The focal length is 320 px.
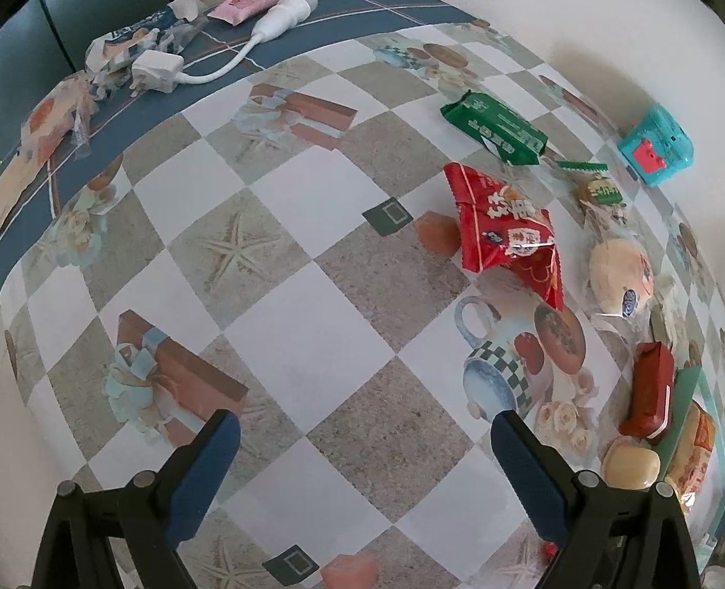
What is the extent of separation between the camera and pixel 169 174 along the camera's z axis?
0.176 m

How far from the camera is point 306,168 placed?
18.7 centimetres

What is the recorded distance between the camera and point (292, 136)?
0.637ft

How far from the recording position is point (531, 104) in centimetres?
25.3

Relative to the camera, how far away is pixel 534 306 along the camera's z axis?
0.584 ft

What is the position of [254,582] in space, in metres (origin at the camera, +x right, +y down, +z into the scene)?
(-0.060, 0.152, 0.107)

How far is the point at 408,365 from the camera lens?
157mm

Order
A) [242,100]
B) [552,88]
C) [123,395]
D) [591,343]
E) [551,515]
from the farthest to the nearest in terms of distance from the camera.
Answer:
[552,88] > [242,100] > [591,343] > [123,395] > [551,515]

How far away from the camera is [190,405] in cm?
13.7

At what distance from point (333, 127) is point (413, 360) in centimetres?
16.6

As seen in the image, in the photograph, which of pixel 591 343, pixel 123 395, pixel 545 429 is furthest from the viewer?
pixel 591 343

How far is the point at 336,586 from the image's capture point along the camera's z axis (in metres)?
0.113

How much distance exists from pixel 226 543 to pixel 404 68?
15.00 inches

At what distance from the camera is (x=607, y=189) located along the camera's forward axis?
7.90 inches

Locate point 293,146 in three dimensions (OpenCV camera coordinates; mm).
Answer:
(-46, -100, 192)

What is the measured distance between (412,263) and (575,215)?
0.521ft

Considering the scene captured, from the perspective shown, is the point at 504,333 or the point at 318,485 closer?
the point at 318,485

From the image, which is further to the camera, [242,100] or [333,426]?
[242,100]

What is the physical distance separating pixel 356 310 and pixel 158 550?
0.138 meters

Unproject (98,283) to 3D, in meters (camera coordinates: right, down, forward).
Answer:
(-0.167, -0.012, 0.148)

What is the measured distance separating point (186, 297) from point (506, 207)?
6.98 inches

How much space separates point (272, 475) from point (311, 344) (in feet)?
0.230

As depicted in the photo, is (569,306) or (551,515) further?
(569,306)
